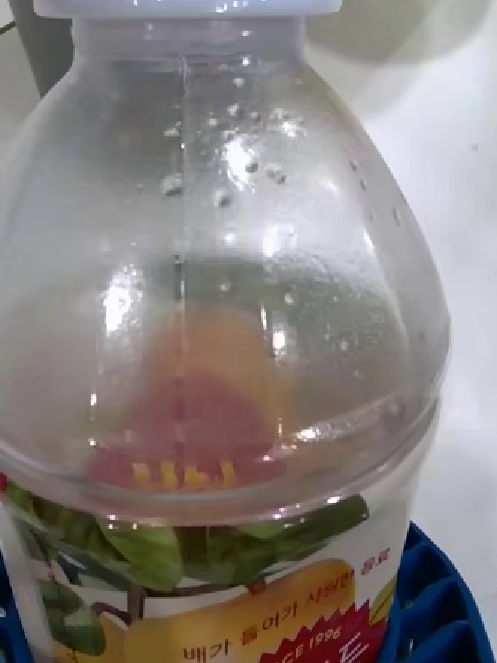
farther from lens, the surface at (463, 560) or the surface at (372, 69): The surface at (372, 69)
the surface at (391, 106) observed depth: 0.450 m
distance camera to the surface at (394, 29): 0.472 m
